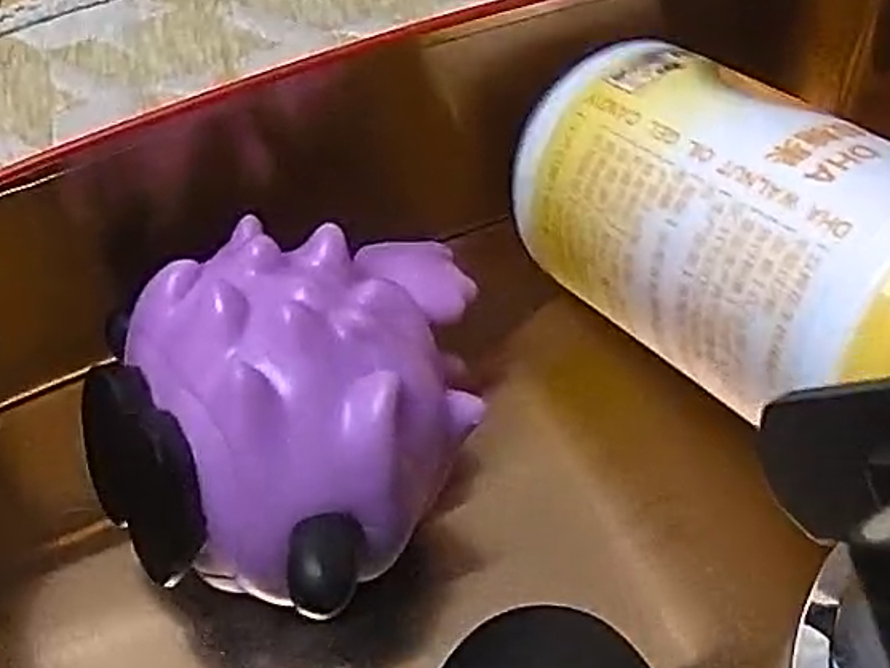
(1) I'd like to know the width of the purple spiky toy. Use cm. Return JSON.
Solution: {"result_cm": 5.2}
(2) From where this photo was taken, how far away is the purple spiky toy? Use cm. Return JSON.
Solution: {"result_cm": 15.0}
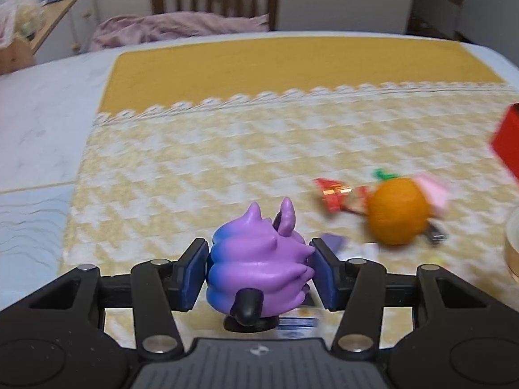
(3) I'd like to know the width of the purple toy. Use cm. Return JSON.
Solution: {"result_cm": 4.2}
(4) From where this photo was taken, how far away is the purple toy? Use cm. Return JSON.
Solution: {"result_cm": 11.7}
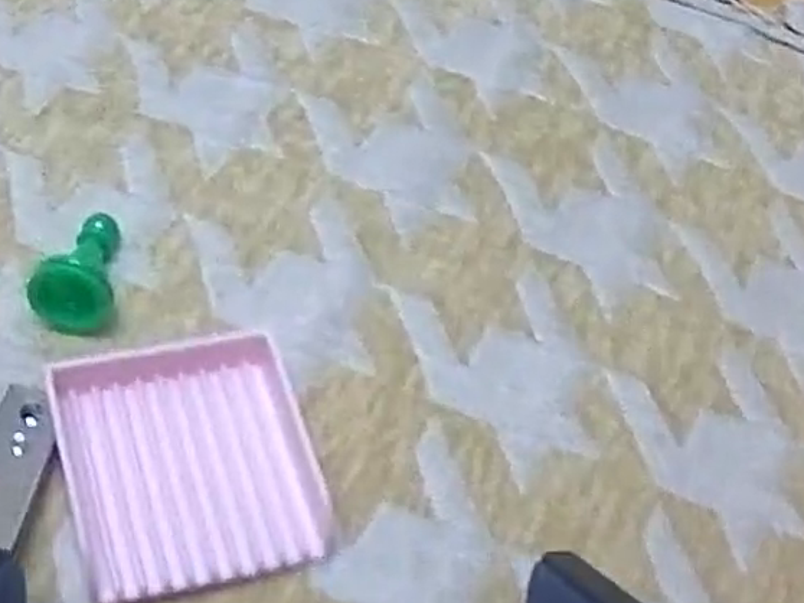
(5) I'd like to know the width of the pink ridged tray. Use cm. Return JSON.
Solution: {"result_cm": 4.2}
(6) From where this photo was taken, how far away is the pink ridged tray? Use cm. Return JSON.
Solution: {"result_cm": 18.3}
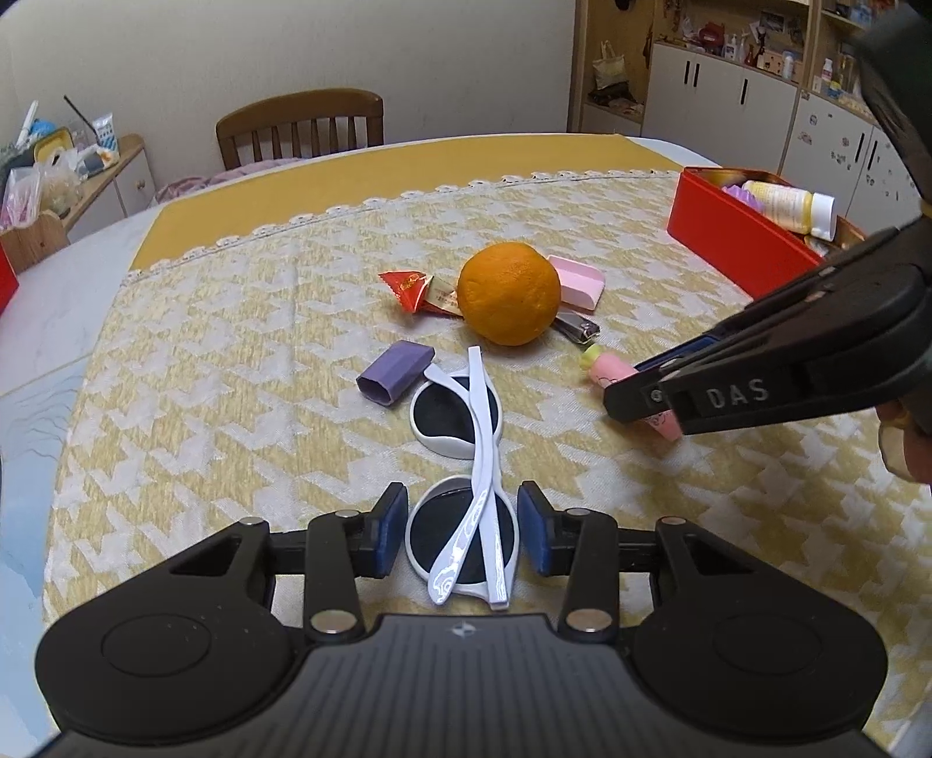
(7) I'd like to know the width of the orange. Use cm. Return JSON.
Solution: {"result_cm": 5.1}
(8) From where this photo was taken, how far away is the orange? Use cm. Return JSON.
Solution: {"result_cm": 20.2}
